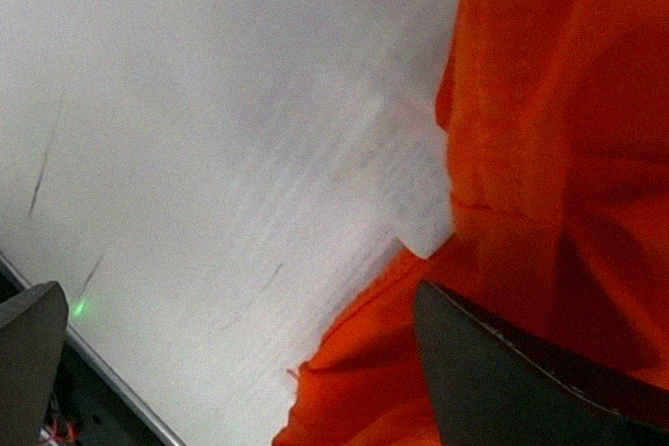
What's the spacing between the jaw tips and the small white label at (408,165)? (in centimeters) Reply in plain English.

About 5.6 cm straight-line.

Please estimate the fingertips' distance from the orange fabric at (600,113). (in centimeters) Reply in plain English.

Roughly 8.4 cm.

